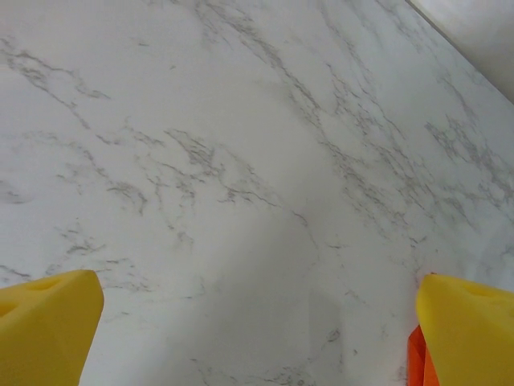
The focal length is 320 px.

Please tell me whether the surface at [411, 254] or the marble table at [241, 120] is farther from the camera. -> The surface at [411, 254]
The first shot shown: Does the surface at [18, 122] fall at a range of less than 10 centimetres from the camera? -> No
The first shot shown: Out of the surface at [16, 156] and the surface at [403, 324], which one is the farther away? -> The surface at [403, 324]
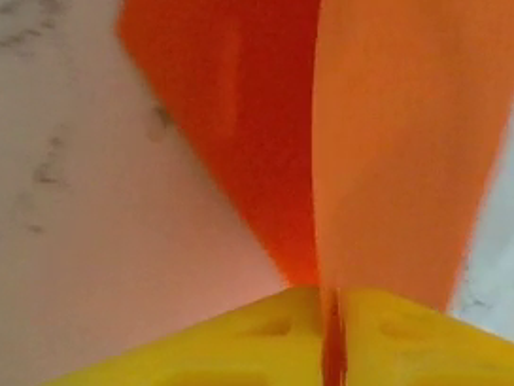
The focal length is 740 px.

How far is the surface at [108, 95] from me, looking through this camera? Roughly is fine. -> 9 centimetres
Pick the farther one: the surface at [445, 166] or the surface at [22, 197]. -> The surface at [445, 166]
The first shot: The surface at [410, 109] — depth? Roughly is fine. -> 37 centimetres
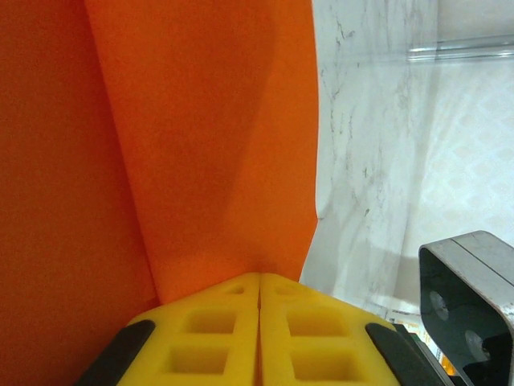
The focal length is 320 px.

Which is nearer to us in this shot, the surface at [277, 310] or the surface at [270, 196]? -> The surface at [277, 310]
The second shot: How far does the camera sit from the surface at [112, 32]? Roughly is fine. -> 9 centimetres
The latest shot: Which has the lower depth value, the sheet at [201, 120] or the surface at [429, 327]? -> The sheet at [201, 120]
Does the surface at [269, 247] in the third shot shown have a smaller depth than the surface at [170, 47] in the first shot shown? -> Yes
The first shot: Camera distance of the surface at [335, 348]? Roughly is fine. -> 25 centimetres
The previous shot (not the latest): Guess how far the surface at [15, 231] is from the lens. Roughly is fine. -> 9 centimetres
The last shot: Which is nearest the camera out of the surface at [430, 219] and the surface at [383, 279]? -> The surface at [383, 279]
